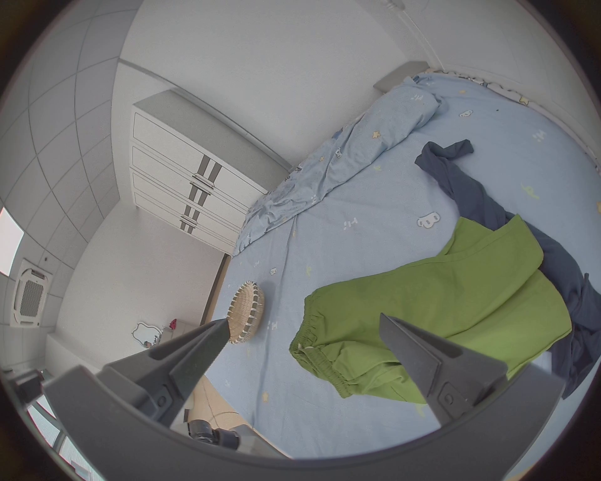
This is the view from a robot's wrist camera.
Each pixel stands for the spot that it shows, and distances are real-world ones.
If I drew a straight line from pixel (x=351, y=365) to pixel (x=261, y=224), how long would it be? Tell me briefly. I get 0.906m.
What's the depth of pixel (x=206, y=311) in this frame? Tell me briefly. About 2.885m.
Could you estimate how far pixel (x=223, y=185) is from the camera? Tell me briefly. That's 1.379m.
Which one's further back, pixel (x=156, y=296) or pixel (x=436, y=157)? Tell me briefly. Pixel (x=156, y=296) sits farther back.
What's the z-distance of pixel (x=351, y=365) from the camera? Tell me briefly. Close to 0.236m.
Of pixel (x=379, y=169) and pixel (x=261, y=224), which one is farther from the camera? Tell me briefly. The more distant is pixel (x=261, y=224).
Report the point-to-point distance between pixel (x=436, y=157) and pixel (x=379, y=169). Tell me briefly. I'd say 0.233m.
